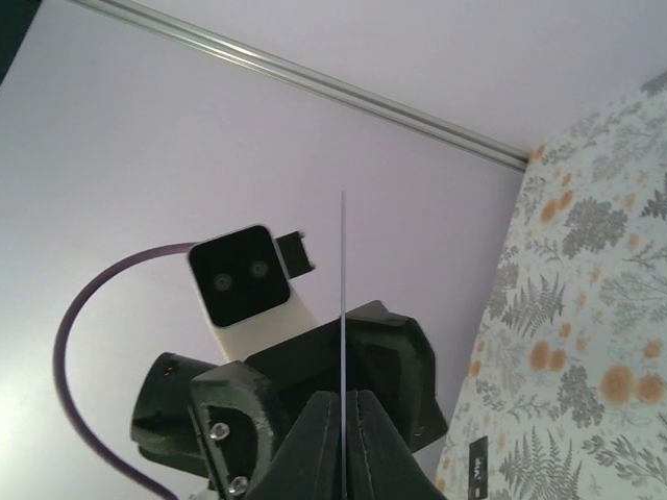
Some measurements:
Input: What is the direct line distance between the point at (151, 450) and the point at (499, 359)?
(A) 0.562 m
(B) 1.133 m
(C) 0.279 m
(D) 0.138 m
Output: (A)
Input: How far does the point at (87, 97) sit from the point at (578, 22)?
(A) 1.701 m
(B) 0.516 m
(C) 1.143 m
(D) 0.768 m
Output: (D)
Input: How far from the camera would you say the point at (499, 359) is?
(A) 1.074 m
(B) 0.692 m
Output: (B)
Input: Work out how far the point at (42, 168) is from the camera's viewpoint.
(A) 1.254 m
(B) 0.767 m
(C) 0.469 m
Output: (B)
